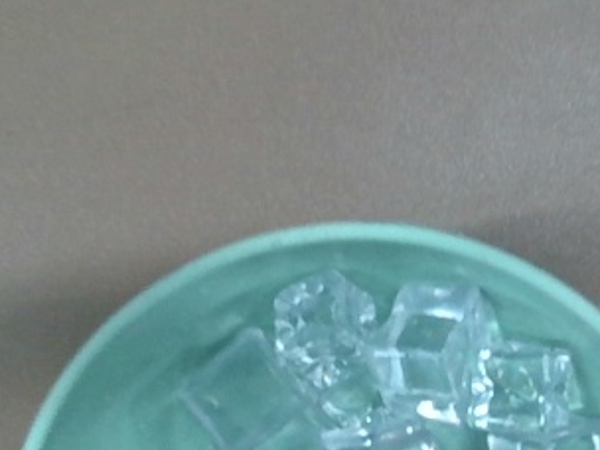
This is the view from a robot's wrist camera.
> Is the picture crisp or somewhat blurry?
Somewhat blurry and grainy
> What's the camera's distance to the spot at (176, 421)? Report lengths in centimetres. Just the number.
17.8
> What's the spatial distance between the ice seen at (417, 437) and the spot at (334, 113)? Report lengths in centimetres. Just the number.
8.0
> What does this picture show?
A green bowl or plate holding clear, ice-like cubes sits on a plain grayish-brown surface, with part of it cut off by the edge of the picture.
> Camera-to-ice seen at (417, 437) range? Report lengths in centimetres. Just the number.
17.2
